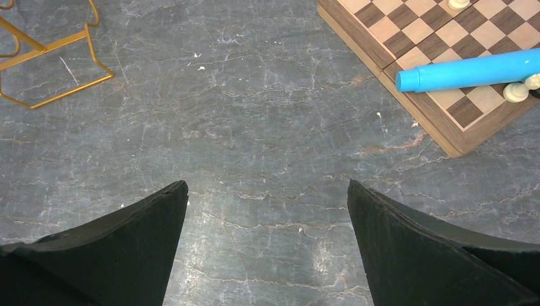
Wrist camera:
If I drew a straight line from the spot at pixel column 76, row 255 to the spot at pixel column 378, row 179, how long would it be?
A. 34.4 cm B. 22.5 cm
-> A.
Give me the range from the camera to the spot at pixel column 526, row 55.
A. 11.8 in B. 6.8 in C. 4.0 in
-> A.
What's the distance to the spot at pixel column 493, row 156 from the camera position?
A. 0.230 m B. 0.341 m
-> B.
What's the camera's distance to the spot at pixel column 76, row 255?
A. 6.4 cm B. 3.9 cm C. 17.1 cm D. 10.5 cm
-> A.
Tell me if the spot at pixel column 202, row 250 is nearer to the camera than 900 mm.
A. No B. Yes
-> B.
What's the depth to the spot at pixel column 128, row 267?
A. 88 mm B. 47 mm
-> A.
